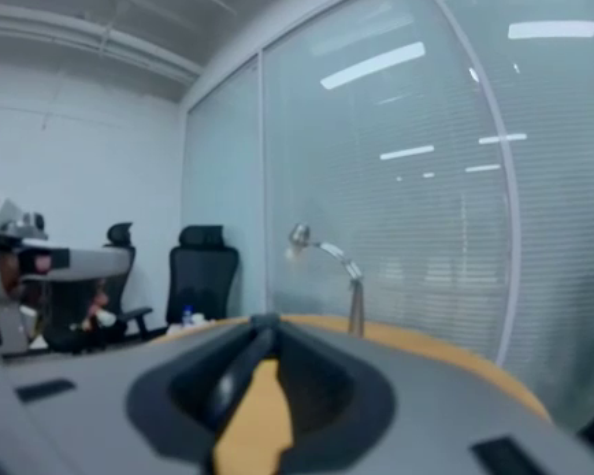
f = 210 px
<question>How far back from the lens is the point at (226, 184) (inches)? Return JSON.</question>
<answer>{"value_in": 53.2}</answer>
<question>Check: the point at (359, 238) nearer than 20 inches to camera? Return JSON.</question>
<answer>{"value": false}</answer>
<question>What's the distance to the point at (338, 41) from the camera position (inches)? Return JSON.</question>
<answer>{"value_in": 32.1}</answer>
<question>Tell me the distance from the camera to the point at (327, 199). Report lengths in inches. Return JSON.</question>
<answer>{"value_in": 36.2}</answer>
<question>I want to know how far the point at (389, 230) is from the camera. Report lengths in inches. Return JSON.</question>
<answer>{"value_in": 30.5}</answer>
